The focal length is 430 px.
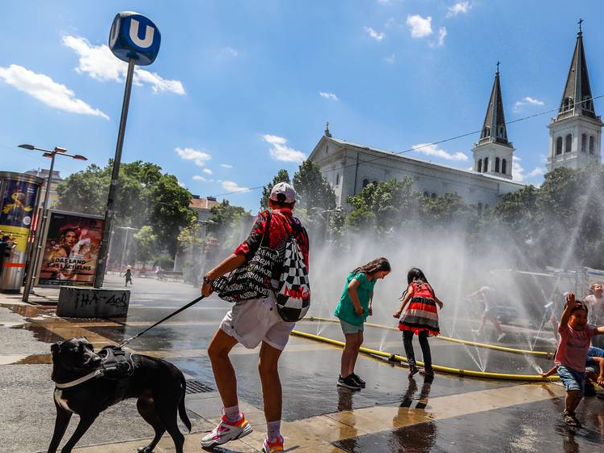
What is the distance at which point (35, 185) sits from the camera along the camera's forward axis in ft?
42.7

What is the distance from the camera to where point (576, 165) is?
74.0 meters

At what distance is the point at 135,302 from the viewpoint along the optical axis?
14002 mm

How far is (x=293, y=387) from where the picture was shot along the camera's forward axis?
4.97 metres

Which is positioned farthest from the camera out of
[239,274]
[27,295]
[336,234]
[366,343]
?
[336,234]

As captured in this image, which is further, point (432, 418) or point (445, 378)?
point (445, 378)

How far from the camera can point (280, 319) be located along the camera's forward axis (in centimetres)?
296

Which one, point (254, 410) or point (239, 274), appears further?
point (254, 410)

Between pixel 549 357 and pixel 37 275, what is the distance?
12.5m

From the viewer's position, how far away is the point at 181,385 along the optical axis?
9.15 ft

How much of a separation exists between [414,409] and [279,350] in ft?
7.64

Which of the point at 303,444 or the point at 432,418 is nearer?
the point at 303,444

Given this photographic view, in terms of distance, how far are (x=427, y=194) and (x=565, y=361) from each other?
2817 inches

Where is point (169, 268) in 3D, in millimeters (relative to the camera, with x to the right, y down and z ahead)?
(-23499, 7526, 75539)

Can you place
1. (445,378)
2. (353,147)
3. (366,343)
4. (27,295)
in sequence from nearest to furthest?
(445,378) → (366,343) → (27,295) → (353,147)

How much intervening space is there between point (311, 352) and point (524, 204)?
141 ft

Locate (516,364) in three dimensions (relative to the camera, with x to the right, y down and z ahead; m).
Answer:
(4.00, 2.57, 7.96)

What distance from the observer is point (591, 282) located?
18762 mm

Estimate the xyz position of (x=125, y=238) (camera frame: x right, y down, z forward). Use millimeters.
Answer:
(-26391, 1758, 63818)

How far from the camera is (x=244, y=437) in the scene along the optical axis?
10.8 ft

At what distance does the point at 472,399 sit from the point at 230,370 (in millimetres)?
3524

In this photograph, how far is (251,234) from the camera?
2.99 m

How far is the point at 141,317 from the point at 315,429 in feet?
24.0
